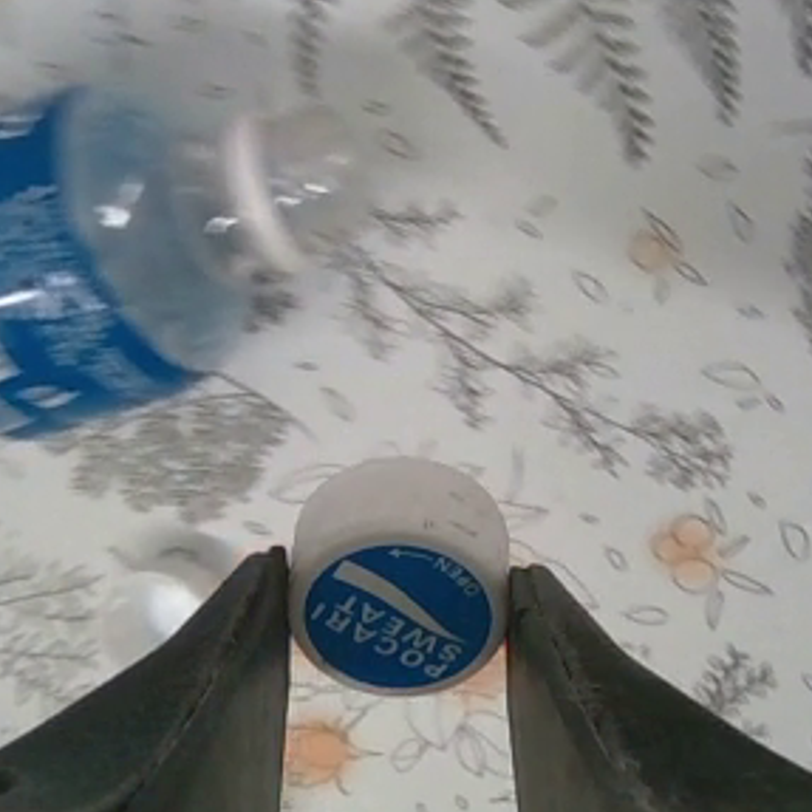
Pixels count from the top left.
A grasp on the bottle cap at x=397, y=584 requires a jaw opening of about 26 mm.
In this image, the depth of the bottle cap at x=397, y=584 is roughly 134 mm.
